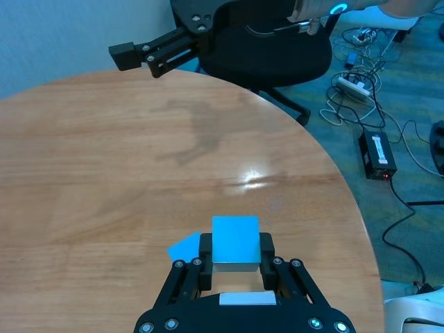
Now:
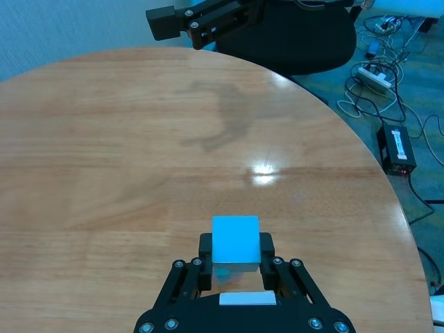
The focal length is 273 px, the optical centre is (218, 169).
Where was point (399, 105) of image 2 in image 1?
[379, 111]
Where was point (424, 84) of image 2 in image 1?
[401, 91]
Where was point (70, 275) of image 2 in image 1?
[50, 287]
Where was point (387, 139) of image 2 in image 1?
[368, 144]
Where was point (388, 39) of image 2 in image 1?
[366, 50]
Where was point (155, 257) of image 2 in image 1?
[131, 266]
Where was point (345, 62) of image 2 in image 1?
[322, 73]
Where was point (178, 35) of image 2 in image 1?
[139, 65]
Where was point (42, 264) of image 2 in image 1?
[24, 278]
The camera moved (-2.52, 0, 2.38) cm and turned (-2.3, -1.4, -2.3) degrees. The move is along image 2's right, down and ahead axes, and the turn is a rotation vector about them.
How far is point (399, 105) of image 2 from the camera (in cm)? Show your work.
Same point in image 1: (379, 111)
Lens distortion: small
With the camera's turn undone = (379, 111) rotated by (2.3, 1.4, 2.3) degrees = (392, 105)
Parallax in x = 392 - 399 = -7 px, too small to triangulate
Depth by eye ~ 144.3 cm
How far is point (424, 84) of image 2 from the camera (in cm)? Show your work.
Same point in image 1: (401, 91)
Lens distortion: small
With the camera's turn undone = (401, 91) rotated by (2.3, 1.4, 2.3) degrees = (416, 85)
Parallax in x = 416 - 424 = -8 px, too small to triangulate
Depth by eye ~ 154.1 cm
